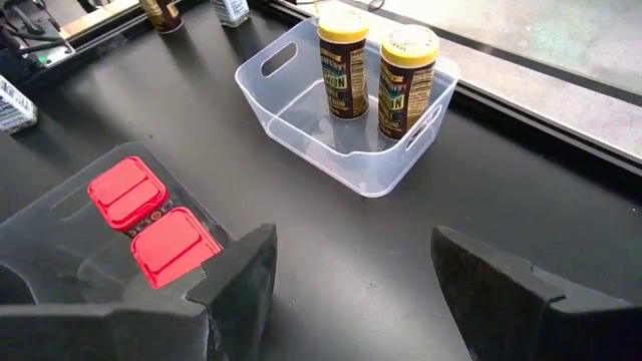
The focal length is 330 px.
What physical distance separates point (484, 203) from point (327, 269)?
0.163 meters

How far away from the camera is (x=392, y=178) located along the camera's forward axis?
31.9 cm

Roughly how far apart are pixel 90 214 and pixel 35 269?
0.059m

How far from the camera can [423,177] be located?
33.8 centimetres

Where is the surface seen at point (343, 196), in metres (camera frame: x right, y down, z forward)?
(0.020, 0.014, 0.338)

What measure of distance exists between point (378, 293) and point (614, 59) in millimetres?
1957

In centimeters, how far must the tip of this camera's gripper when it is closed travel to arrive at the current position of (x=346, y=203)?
22.4

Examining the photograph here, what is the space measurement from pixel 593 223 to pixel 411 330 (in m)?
0.192

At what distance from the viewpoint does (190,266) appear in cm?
21.5

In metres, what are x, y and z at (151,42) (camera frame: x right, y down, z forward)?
(-0.304, -0.247, 0.570)

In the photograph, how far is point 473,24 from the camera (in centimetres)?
187.8

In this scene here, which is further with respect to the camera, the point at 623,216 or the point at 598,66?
the point at 598,66

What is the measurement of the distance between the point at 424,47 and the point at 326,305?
23.5 cm

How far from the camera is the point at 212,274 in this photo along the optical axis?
70 millimetres

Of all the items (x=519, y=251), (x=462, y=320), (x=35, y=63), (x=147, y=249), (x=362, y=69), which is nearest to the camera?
(x=462, y=320)

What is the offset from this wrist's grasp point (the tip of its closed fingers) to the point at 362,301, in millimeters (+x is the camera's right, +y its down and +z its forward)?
(22, 83, 166)

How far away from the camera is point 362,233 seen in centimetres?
31.1

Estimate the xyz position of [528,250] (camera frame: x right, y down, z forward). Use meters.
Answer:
(0.178, 0.059, 0.281)

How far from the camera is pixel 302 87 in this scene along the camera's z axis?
0.427 m

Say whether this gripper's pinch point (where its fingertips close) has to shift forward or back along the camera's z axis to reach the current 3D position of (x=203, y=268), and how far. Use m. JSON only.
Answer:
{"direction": "back", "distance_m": 0.036}

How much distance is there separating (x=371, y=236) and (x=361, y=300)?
0.199ft

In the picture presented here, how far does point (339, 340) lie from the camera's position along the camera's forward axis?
0.260 meters

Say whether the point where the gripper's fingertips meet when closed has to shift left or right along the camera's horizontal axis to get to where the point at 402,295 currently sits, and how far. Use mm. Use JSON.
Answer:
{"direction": "right", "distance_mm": 56}

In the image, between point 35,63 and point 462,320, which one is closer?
point 462,320

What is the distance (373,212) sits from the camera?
32.3 cm

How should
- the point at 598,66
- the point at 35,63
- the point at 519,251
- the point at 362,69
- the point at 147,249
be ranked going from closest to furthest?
1. the point at 147,249
2. the point at 519,251
3. the point at 362,69
4. the point at 35,63
5. the point at 598,66

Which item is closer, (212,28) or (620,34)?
(212,28)
